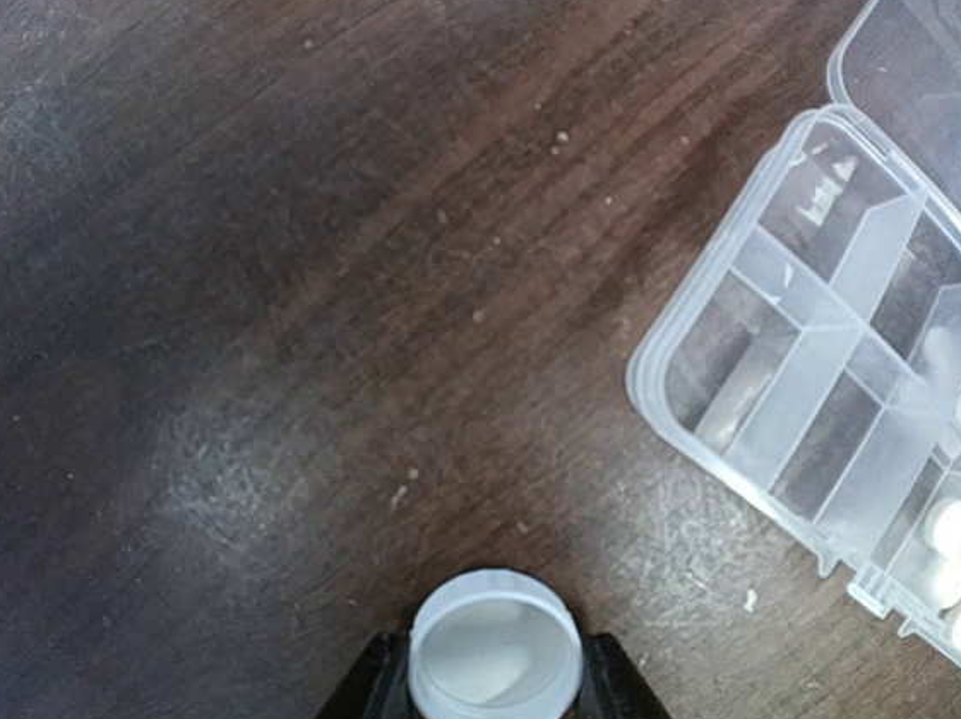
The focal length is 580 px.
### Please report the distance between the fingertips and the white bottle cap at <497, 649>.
approx. 0.2 in

